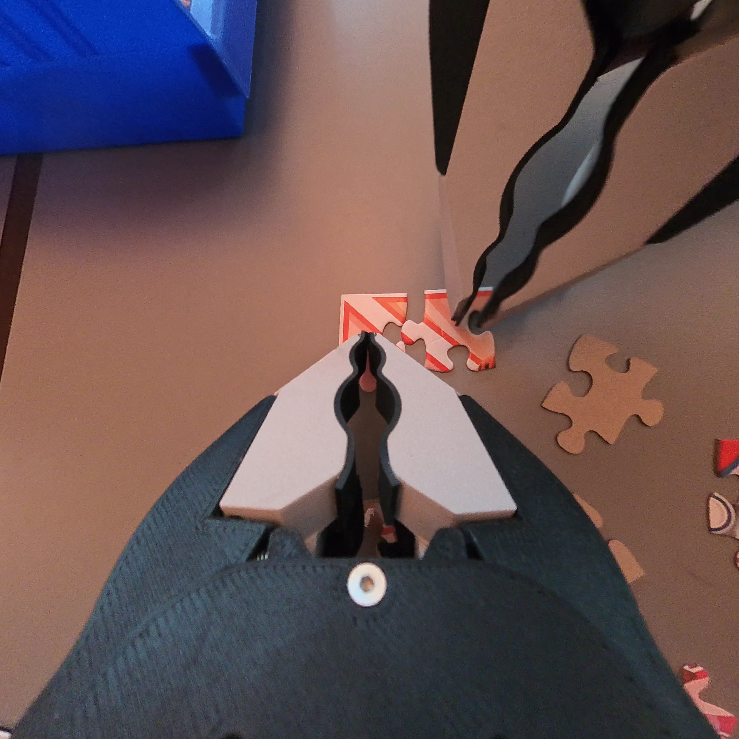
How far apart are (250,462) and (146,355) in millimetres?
140

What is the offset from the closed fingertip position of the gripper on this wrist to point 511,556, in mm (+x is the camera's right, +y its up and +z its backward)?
(26, -50, 95)

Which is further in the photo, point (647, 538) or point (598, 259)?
point (647, 538)

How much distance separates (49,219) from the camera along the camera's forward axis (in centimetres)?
19.1

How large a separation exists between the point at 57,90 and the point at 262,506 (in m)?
0.22

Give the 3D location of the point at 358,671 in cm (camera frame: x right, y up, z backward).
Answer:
(-0.1, -4.0, -4.1)

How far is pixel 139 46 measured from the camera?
0.13 m

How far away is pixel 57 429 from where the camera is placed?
175mm

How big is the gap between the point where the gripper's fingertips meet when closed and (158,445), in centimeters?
12.7

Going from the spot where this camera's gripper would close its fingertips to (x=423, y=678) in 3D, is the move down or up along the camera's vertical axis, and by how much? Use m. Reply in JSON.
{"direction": "down", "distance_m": 0.056}

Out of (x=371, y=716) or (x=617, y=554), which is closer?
(x=371, y=716)

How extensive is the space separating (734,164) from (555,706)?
0.11 meters

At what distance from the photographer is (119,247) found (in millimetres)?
182

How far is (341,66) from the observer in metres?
0.17

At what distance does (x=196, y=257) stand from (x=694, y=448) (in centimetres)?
25.7

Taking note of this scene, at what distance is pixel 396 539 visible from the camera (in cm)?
14.3

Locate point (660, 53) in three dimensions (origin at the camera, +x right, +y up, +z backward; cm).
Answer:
(6.2, 6.7, -6.6)

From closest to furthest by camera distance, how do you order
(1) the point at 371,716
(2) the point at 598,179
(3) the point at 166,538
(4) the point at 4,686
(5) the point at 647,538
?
(1) the point at 371,716, (3) the point at 166,538, (2) the point at 598,179, (5) the point at 647,538, (4) the point at 4,686

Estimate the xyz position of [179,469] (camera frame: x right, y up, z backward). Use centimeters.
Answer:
(-9.9, -5.2, -16.2)

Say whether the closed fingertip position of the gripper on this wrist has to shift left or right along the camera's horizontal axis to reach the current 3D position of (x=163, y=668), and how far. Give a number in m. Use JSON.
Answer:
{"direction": "left", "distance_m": 0.027}

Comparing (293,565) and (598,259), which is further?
(598,259)

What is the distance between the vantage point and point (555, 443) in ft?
0.46

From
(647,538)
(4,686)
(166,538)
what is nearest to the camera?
(166,538)

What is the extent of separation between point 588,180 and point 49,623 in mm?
307

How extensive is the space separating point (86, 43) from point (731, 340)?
0.30 metres

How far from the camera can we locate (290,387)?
9.9 centimetres

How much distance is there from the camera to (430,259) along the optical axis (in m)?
0.16
